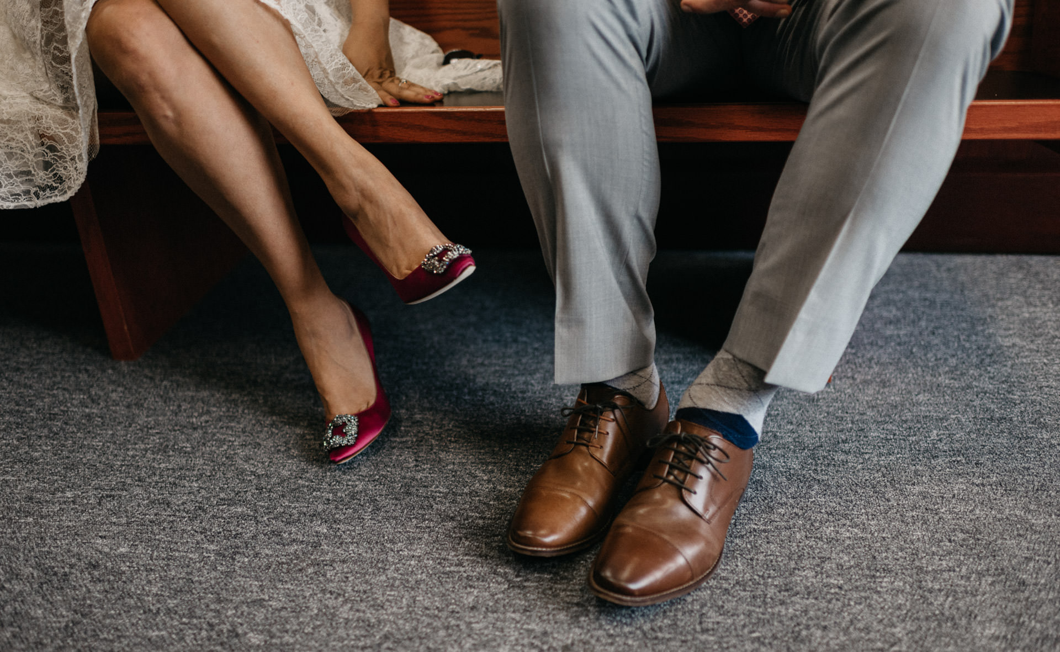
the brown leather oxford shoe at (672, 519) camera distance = 74 centimeters.
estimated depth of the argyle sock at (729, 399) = 78 centimeters.
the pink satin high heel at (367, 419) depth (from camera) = 95 centimeters.
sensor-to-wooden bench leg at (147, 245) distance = 121 centimeters.
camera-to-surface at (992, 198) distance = 133 centimeters.
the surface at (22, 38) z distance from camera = 101 centimeters.
